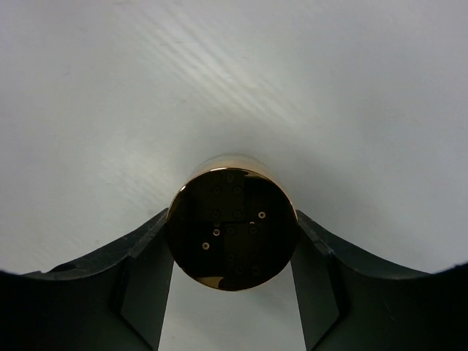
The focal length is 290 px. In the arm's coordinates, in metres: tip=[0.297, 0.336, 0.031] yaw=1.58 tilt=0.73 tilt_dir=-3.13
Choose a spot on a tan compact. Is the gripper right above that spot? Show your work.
Tan compact: at (232, 232)
Going straight down, the gripper lands at: (231, 214)
Gap right in the image ≈ 0.001 m
Gap up in the image ≈ 0.001 m
Image right, in the arm's axes = (cos(yaw), sin(yaw)) = (cos(1.58), sin(1.58)) = (-0.009, 1.000)
Image up, in the arm's axes = (-sin(yaw), cos(yaw)) = (-1.000, -0.009)
Move = gap right · image right + gap up · image up = 0.001 · (-0.009, 1.000) + 0.001 · (-1.000, -0.009) = (-0.001, 0.001) m
New position = tip + move = (0.297, 0.336) + (-0.001, 0.001) = (0.296, 0.337) m
Length of the move = √((-0.001)² + 0.001²) = 0.001 m
Lined up (within 0.02 m)? 0.001 < 0.02, so yes
